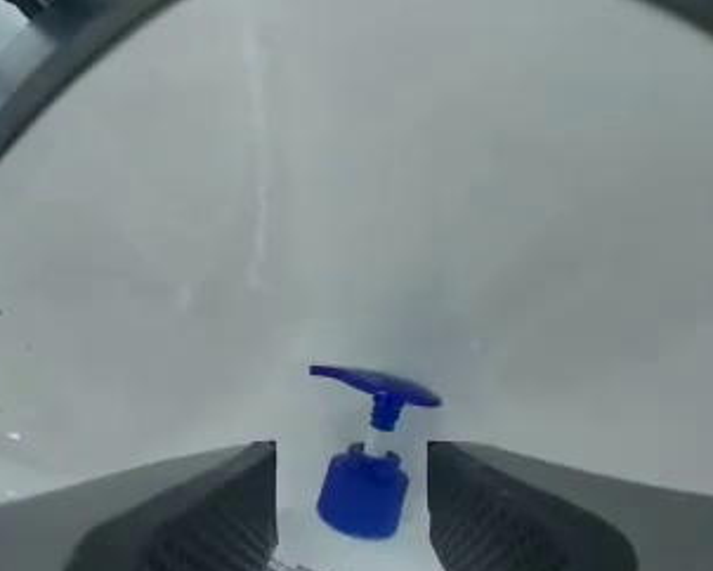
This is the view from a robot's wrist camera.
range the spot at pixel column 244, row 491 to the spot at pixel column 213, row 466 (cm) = 1.0
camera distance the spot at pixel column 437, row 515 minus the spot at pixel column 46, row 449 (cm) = -3.0
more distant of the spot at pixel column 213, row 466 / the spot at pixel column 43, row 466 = spot at pixel column 43, row 466
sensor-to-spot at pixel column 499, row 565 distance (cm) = 6.4
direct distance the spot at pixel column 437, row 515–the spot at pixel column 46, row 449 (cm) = 16.9
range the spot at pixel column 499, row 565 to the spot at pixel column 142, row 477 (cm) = 8.0
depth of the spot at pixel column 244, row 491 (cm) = 8.1
